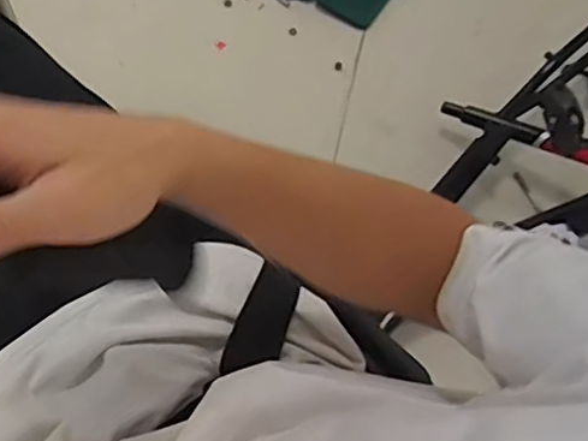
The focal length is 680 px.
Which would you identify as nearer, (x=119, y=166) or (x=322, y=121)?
(x=119, y=166)

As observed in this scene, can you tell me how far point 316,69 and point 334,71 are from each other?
3.3cm

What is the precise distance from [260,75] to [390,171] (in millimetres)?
291

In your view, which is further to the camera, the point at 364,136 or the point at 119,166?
the point at 364,136

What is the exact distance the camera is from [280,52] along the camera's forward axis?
127.6 cm

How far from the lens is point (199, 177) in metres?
0.302

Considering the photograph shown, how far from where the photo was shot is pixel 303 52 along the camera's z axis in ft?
4.179

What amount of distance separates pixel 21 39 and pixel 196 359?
39.9cm

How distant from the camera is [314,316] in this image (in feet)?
1.576

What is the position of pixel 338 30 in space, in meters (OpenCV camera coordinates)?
(0.080, -0.359, 1.294)

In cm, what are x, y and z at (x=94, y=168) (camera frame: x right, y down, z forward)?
(-7.5, -1.9, 24.8)

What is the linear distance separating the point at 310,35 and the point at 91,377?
1004mm

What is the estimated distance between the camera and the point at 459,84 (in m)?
1.323

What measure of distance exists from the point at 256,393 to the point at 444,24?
3.874 feet

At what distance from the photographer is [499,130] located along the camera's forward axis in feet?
3.805

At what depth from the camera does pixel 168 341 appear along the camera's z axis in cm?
40.9

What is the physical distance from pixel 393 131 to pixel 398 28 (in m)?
0.229

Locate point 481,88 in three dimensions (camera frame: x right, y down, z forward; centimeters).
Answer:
(33.5, -24.8, 133.1)

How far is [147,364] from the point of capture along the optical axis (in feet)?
1.241

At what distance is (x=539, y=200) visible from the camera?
1239 millimetres
